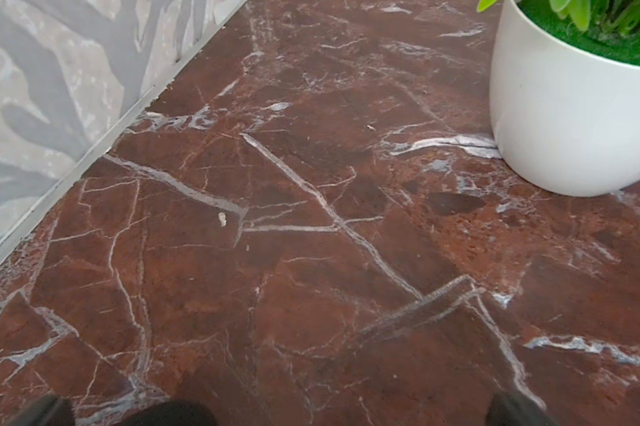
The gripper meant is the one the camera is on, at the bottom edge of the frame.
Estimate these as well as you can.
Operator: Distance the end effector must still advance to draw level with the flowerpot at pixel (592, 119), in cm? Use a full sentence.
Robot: The approach-axis offset between the TCP and the flowerpot at pixel (592, 119) is 10.0 centimetres.
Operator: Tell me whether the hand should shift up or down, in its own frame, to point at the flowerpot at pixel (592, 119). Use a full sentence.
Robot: In the gripper's own frame, pointing straight at the flowerpot at pixel (592, 119) requires the gripper to move up.
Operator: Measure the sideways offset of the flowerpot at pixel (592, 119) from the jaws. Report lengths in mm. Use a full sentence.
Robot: The left/right displacement of the flowerpot at pixel (592, 119) relative to the tool tip is 125 millimetres right.
